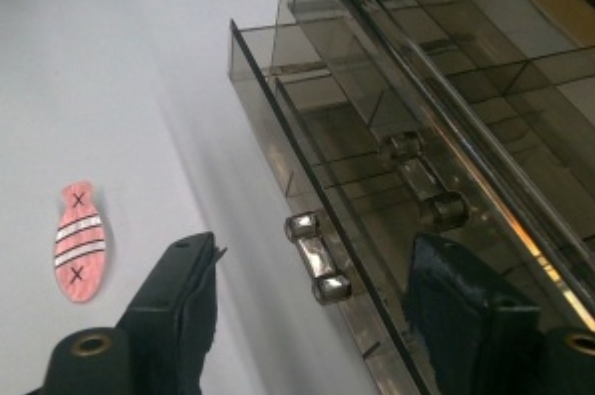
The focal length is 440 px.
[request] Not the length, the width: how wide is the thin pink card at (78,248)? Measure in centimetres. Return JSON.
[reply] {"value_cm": 2.2}
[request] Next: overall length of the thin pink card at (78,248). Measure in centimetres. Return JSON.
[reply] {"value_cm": 5.7}
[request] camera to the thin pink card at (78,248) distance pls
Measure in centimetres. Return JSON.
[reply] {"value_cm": 19.4}
